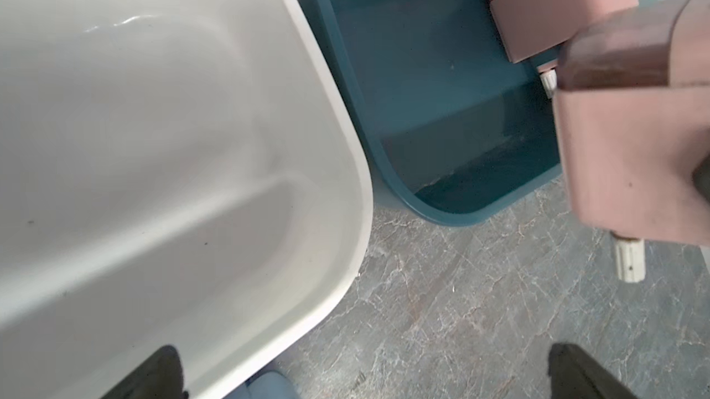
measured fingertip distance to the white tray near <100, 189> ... 14.2 cm
